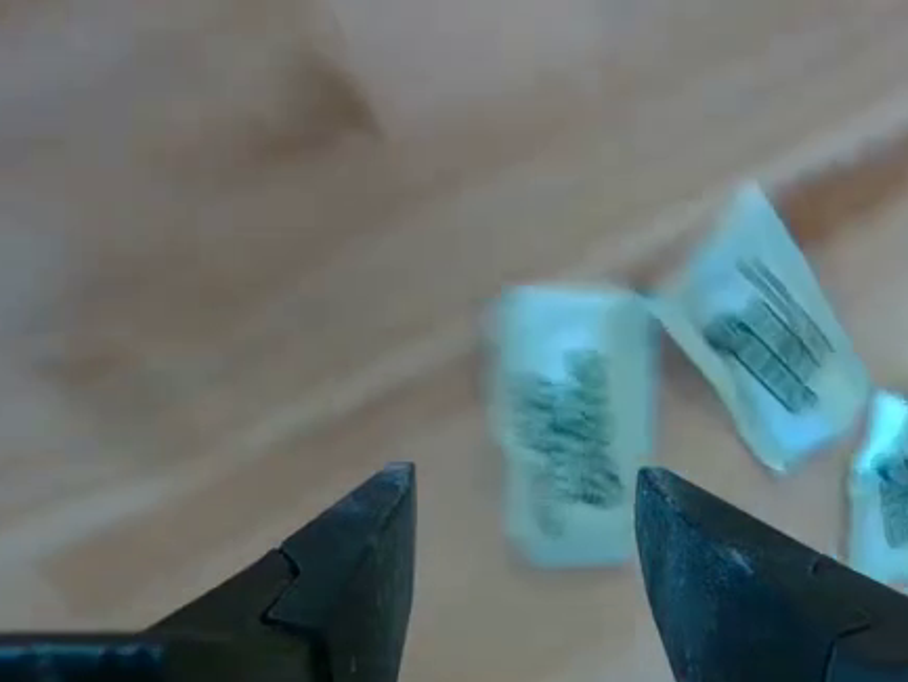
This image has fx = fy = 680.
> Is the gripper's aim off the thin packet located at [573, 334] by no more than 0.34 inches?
no
